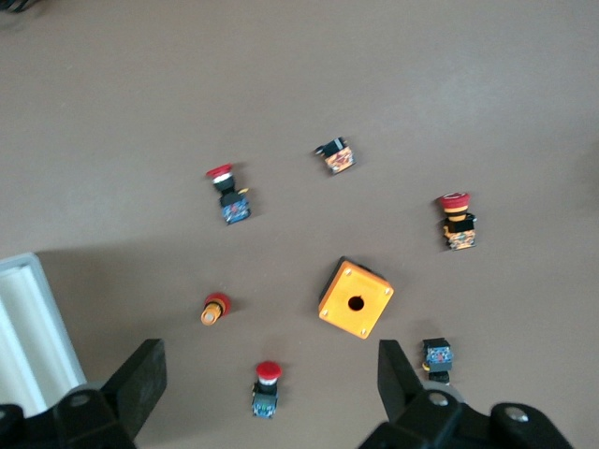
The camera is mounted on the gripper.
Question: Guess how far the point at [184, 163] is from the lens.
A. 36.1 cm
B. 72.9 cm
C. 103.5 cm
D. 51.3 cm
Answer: D

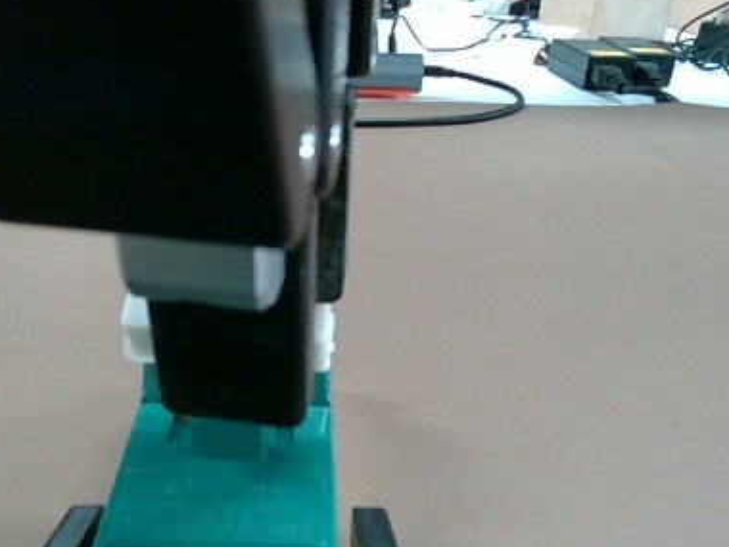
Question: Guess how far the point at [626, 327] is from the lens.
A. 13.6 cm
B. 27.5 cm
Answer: B

